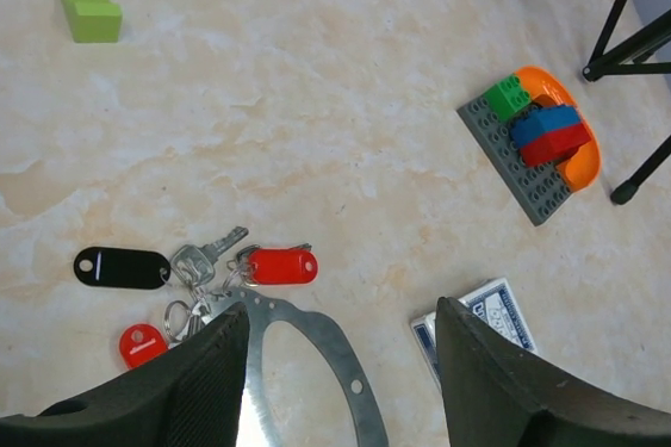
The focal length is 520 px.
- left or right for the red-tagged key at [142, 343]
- left
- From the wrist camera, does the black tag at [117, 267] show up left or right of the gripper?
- left
